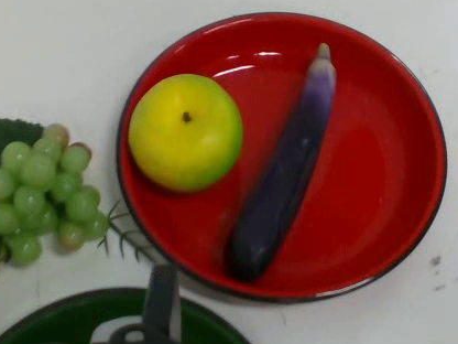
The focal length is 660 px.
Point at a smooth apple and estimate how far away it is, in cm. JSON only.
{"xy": [186, 131], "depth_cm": 45.8}
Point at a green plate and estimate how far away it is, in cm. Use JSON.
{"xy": [84, 322], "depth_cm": 45.2}
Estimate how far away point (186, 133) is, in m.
0.458
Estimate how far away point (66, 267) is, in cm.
49.1
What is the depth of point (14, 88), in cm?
55.9
